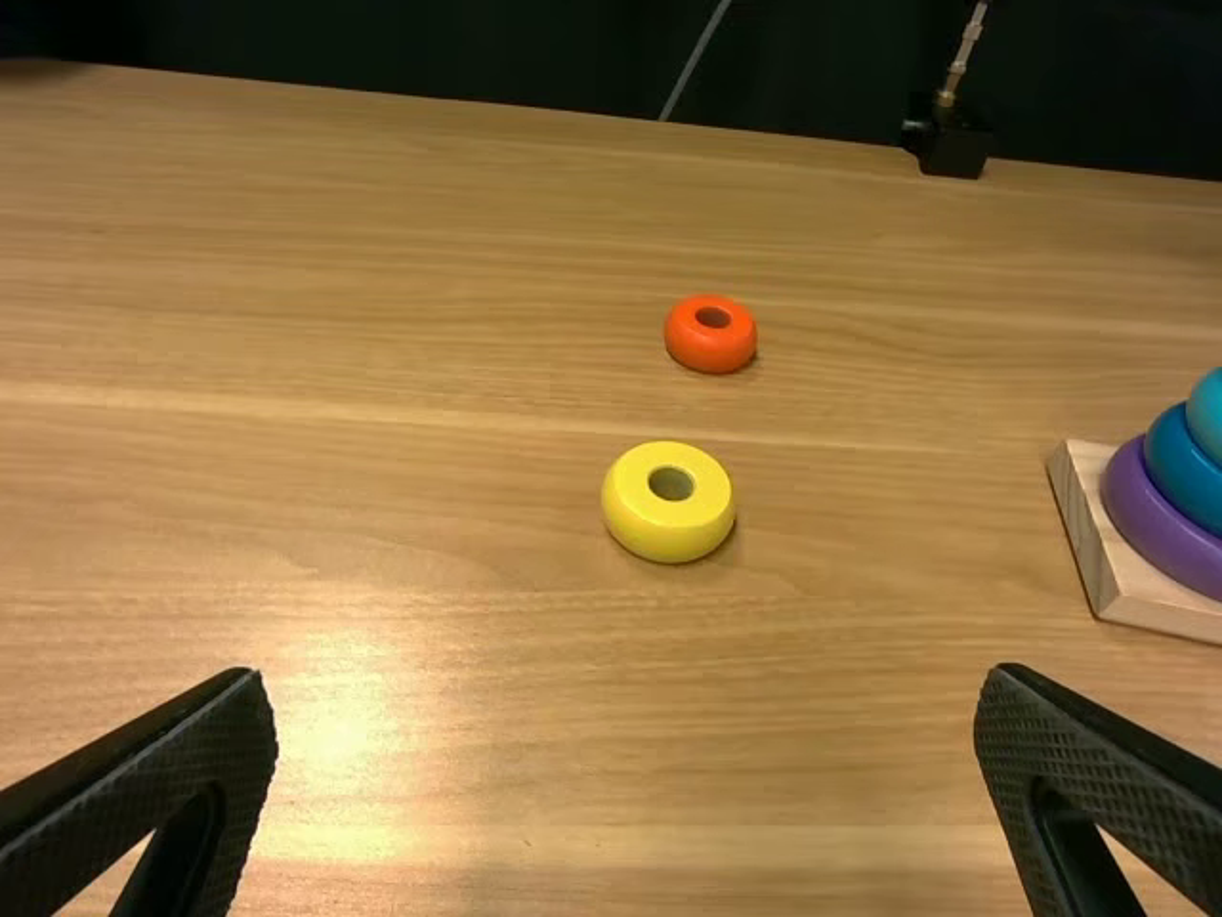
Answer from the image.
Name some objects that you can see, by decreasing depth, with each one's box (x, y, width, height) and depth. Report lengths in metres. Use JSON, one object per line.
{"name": "red ring", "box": [664, 294, 94, 80], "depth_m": 0.336}
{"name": "purple ring", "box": [1102, 436, 120, 164], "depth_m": 0.265}
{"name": "yellow ring", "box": [601, 441, 134, 123], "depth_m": 0.258}
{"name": "blue ring", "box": [1144, 403, 78, 134], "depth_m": 0.250}

